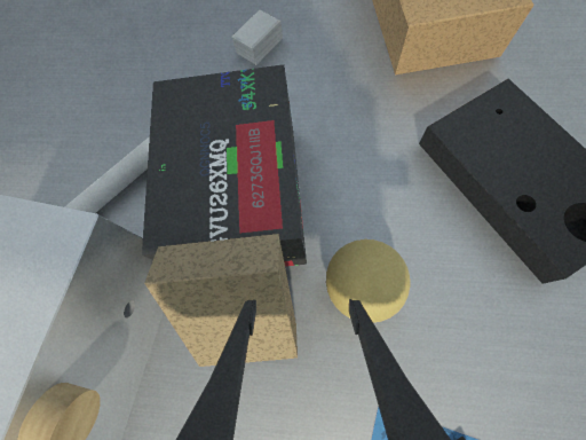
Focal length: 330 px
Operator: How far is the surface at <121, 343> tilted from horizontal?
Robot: Approx. 90°
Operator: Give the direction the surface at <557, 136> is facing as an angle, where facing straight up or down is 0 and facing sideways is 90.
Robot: Approx. 0°
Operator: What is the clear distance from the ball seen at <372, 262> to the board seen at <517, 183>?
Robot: Approx. 0.06m
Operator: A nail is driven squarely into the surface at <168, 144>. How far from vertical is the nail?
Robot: Approx. 0°
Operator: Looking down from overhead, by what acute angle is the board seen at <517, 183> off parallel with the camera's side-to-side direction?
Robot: Approx. 59°
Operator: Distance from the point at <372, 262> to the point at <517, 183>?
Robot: Approx. 0.10m
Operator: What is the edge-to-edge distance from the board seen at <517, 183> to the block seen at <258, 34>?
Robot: Approx. 0.13m
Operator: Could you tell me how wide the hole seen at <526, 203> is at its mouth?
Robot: Approx. 0.01m
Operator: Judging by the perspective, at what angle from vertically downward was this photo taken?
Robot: Approx. 19°
